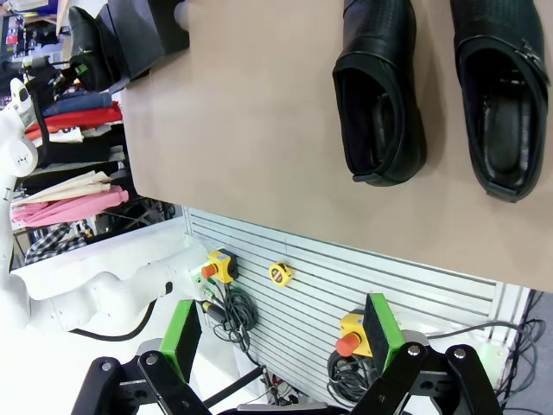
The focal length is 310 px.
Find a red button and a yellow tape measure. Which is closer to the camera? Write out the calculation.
Red button: at (346, 345), depth ≈ 54.6 cm
Yellow tape measure: at (279, 271), depth ≈ 75.8 cm
Compare the depths: 54.6 < 75.8
Closer to the camera: red button
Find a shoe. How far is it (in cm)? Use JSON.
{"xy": [383, 131], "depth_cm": 31.6}
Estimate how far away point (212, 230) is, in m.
0.99
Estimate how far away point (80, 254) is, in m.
1.78
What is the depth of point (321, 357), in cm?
76.7
